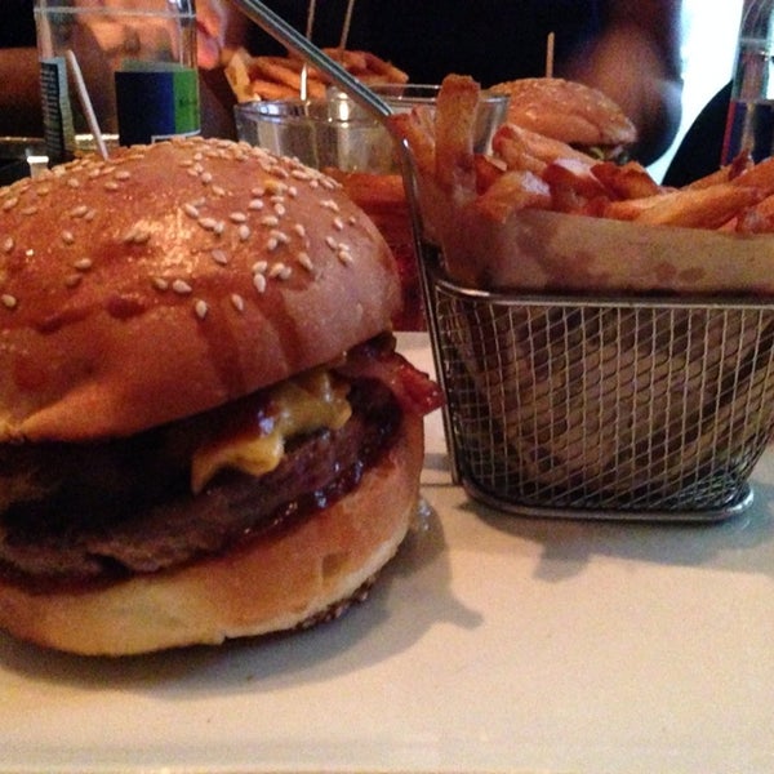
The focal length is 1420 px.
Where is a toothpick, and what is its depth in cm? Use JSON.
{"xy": [87, 103], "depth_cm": 45.4}
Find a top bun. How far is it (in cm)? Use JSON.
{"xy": [566, 111], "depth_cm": 77.0}
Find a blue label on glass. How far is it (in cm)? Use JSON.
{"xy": [156, 103], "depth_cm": 61.6}
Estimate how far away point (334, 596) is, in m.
0.418
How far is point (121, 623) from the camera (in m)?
0.402
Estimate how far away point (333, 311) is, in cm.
41.6
